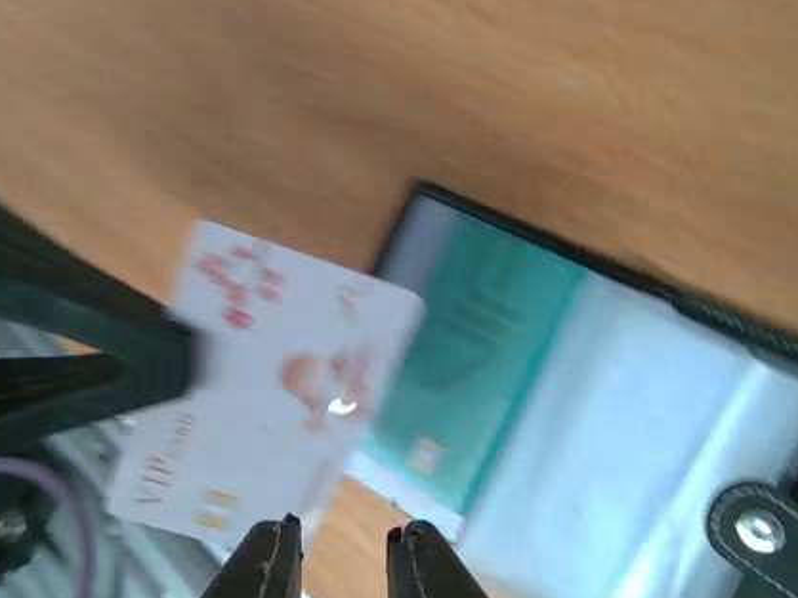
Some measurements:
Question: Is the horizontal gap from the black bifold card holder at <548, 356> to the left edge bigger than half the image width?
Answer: Yes

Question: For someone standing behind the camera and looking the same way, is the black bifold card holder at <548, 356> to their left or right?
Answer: Right

